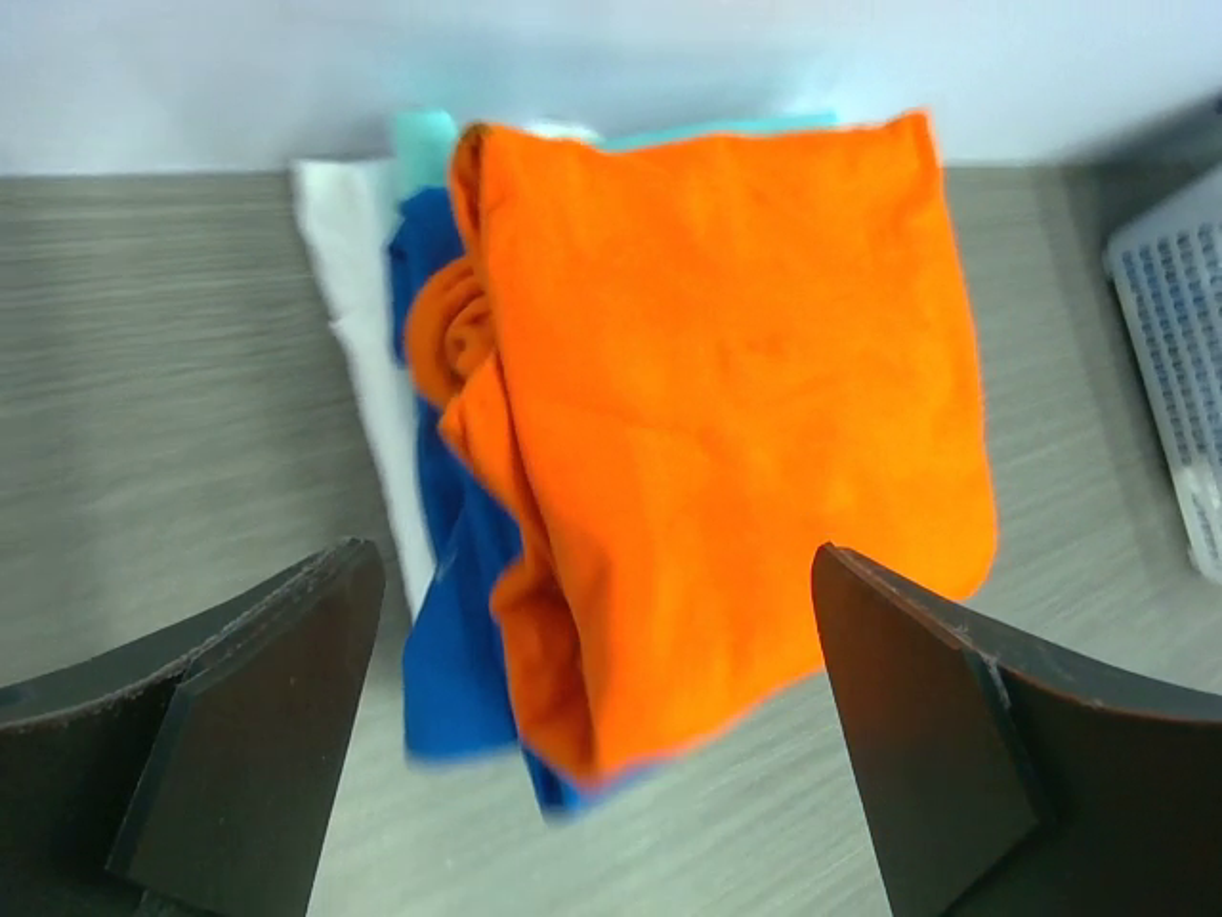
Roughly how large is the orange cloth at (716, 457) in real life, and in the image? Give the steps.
Actual size: about 16.5 cm
Edge pixels: (650, 150), (769, 697)
Size in pixels = sqrt((769 - 650)^2 + (697 - 150)^2) = 560 px
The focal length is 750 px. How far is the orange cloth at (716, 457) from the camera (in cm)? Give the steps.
Depth = focal length * actual size / size in pixels = 750 * 16.5 / 560 = 22.1 cm
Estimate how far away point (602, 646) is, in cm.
18.7
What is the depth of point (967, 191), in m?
0.493
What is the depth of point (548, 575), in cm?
20.2
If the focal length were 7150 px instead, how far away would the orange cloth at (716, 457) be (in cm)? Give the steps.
Depth = focal length * actual size / size in pixels = 7150 * 16.5 / 560 = 210.7 cm
